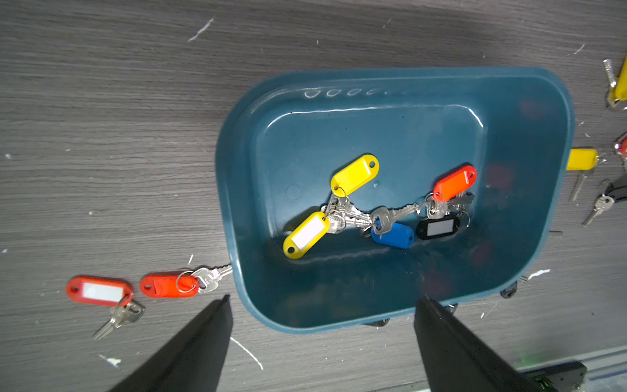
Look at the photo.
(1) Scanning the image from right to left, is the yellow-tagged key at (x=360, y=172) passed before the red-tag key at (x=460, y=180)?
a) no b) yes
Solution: a) no
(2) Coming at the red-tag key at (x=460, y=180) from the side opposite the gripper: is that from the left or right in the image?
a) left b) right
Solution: b) right
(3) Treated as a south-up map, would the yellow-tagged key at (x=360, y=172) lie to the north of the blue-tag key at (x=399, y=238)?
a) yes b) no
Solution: b) no
